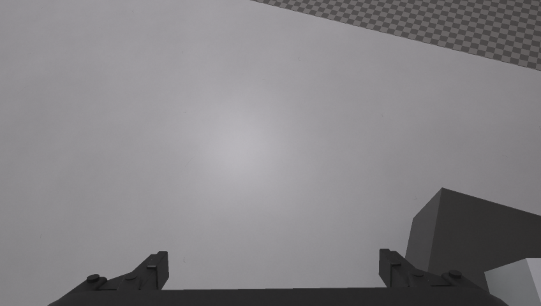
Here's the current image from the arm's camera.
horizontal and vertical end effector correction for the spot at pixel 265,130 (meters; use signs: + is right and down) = -0.007, -0.057
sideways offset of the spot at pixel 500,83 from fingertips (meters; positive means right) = 0.202
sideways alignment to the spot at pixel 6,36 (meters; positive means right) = -0.317
